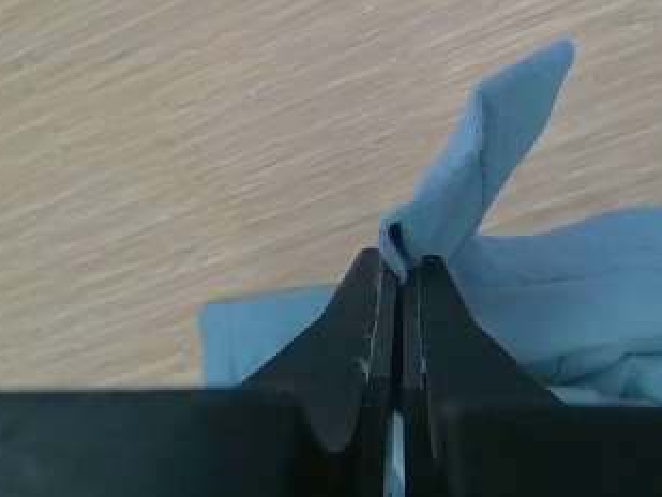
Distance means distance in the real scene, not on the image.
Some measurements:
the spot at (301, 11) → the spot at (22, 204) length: 25.3cm
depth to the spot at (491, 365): 9.1cm
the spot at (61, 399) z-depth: 3.7cm
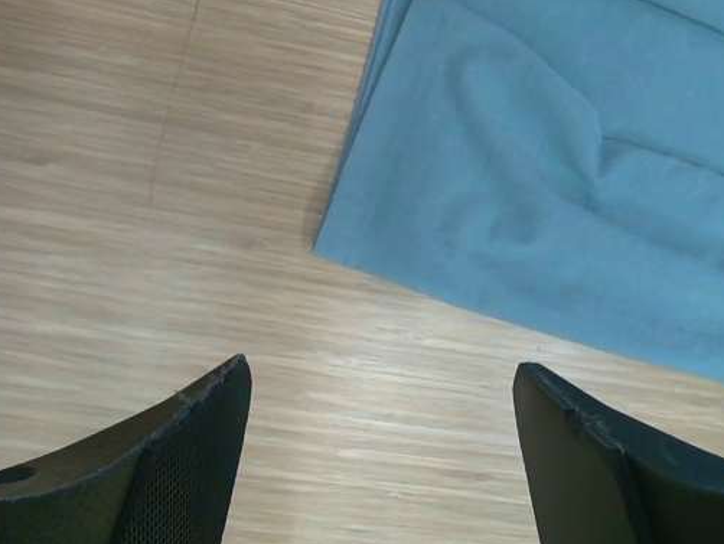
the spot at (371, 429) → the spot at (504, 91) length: 18.4cm
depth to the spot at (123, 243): 27.7cm
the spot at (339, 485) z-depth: 30.3cm
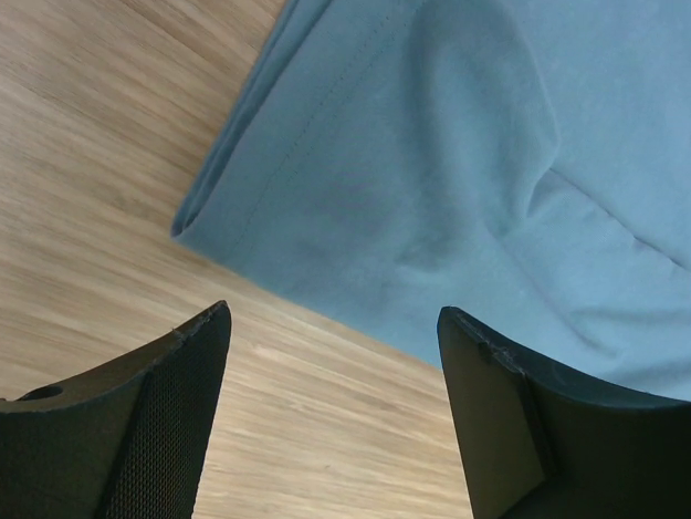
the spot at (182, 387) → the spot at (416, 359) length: 13.7cm
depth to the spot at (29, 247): 14.2cm
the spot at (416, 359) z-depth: 21.8cm
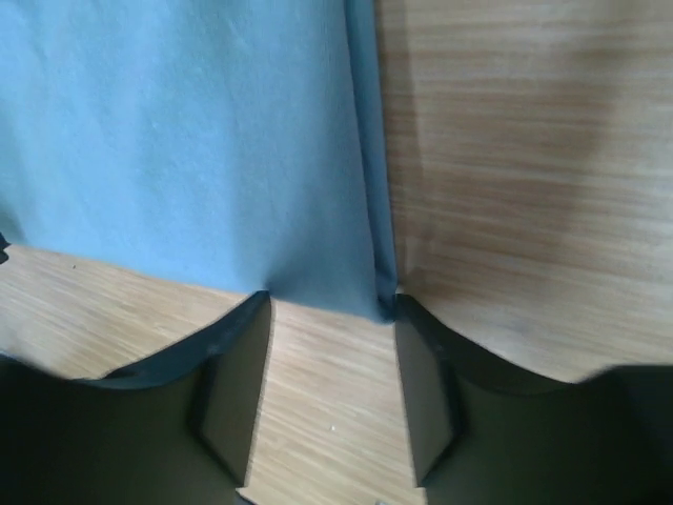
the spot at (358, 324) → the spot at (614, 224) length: 9.7cm
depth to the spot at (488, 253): 12.6cm
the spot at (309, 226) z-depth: 13.5cm
